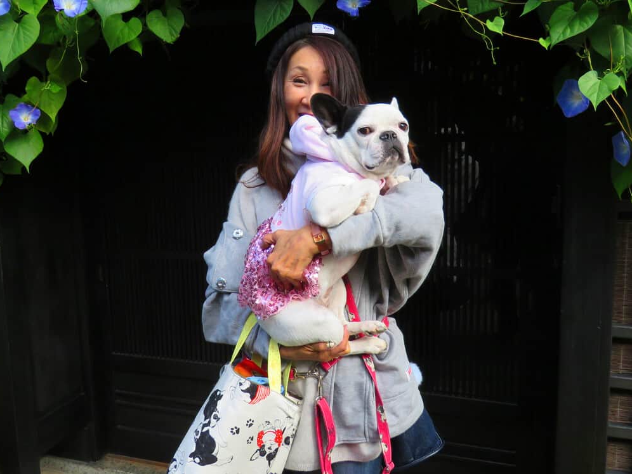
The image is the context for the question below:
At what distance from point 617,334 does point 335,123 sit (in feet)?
3.88

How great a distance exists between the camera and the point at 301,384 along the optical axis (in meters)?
1.47

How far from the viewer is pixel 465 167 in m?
2.31

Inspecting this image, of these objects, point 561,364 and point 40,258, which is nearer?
point 561,364

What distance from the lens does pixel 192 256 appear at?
2.76 m

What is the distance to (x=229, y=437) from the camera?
4.59 ft

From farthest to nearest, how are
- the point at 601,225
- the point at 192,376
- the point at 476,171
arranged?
the point at 192,376, the point at 476,171, the point at 601,225

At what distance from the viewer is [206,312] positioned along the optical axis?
1619 millimetres

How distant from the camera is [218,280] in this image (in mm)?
1557

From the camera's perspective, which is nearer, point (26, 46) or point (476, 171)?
point (26, 46)

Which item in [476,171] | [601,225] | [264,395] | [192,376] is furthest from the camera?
[192,376]

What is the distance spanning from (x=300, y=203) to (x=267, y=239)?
12 cm

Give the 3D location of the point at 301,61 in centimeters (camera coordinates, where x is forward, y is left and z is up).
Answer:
(156, 4, 47)

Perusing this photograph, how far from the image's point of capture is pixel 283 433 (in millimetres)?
1420

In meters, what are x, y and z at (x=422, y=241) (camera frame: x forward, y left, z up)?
(1.36, -0.25, -0.01)

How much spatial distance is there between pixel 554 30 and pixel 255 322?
3.64ft

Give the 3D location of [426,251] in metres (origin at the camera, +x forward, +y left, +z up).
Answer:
(1.40, -0.27, -0.04)

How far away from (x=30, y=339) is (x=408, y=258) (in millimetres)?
1929

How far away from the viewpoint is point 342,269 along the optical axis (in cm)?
140

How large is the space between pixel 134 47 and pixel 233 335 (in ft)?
3.44

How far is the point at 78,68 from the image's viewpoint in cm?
219

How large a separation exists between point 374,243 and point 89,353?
213 cm

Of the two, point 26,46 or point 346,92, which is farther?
point 26,46
